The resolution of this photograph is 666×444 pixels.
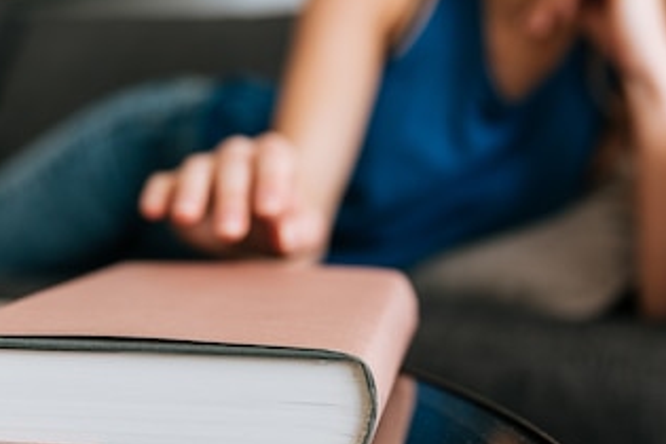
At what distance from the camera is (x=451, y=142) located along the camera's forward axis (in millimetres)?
1078

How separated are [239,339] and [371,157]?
0.77 meters

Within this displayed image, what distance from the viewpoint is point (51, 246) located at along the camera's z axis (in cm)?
108

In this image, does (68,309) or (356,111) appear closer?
(68,309)

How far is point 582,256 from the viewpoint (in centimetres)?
95

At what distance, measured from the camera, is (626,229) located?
3.24ft

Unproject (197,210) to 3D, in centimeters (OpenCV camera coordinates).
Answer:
(-8, -1, 59)

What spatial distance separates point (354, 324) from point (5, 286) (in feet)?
2.23

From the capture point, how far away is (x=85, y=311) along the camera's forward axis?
0.39m

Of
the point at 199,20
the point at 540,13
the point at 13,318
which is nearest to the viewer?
the point at 13,318

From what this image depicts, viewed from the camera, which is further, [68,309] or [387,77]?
[387,77]

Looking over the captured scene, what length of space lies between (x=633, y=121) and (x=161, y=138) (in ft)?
1.47

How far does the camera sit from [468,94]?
1.07 meters

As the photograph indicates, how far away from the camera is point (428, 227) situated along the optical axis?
1073 millimetres

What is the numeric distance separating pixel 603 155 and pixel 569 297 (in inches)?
10.4

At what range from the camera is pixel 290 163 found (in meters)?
0.61

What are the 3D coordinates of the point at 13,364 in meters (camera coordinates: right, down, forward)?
(-0.11, 0.05, 0.34)

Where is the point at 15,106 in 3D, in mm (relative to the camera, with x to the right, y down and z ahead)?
(-542, -199, 1783)

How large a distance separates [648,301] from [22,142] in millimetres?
1138

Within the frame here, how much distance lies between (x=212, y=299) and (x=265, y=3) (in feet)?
5.69

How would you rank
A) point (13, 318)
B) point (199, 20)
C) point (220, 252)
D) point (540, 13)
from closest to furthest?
1. point (13, 318)
2. point (220, 252)
3. point (540, 13)
4. point (199, 20)

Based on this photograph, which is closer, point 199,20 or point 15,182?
point 15,182

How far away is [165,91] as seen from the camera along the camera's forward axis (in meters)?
1.15
